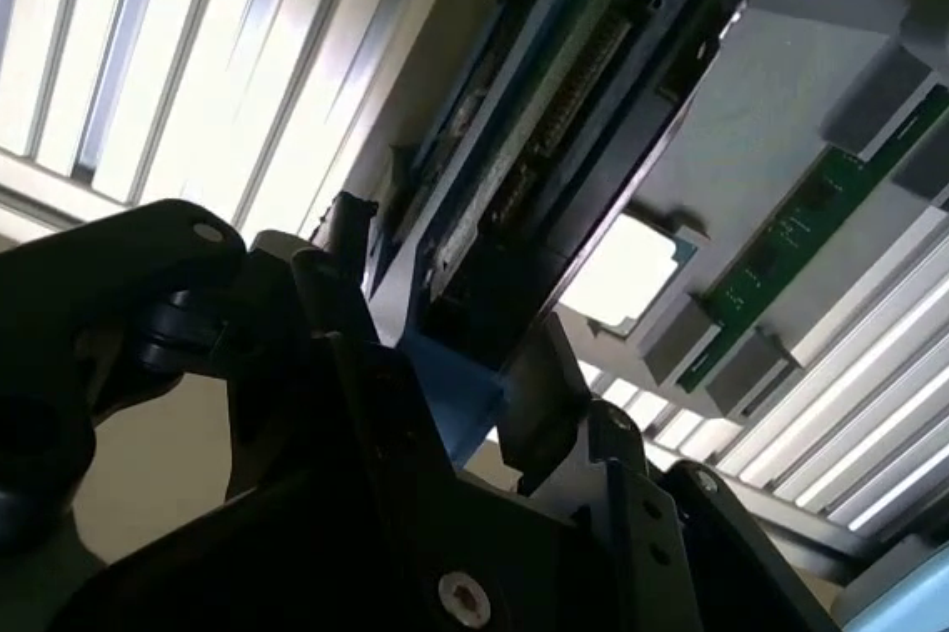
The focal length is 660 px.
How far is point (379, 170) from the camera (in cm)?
24.4
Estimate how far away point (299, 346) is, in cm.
10.3
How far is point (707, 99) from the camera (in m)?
0.232
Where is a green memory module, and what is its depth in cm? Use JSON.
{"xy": [838, 182], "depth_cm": 23.3}
